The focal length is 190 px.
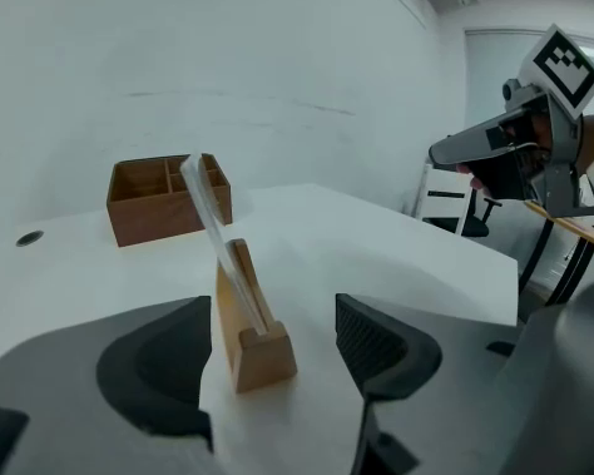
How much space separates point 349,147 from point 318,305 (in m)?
0.990

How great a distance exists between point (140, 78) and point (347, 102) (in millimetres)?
927

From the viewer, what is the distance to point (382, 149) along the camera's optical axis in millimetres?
1162

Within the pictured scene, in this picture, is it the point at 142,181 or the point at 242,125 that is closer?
the point at 142,181

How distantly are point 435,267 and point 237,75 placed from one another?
0.771 meters

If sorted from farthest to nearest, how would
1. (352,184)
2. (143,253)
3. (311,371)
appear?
(352,184), (143,253), (311,371)

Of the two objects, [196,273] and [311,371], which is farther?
[196,273]

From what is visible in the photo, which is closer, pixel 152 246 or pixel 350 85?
pixel 152 246

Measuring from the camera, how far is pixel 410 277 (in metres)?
0.228

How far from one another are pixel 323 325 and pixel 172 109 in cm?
68.4

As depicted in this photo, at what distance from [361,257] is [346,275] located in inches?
1.91

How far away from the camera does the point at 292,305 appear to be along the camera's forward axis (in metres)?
0.185

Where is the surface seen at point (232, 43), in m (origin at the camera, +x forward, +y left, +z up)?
(0.423, 0.211, 0.668)

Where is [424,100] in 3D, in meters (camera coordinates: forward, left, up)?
(1.305, -1.214, 1.188)

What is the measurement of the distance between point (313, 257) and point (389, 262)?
10.5cm

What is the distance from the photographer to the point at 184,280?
193 millimetres

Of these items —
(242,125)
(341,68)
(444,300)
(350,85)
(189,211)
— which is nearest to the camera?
(444,300)

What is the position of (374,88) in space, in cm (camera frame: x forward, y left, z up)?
(89.5, -49.3, 87.2)

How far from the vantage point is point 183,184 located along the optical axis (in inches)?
11.10

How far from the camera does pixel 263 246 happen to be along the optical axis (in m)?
0.273

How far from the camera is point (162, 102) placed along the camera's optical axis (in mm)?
404

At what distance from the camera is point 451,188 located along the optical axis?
84.2 cm

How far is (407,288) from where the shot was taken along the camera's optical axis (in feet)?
0.695
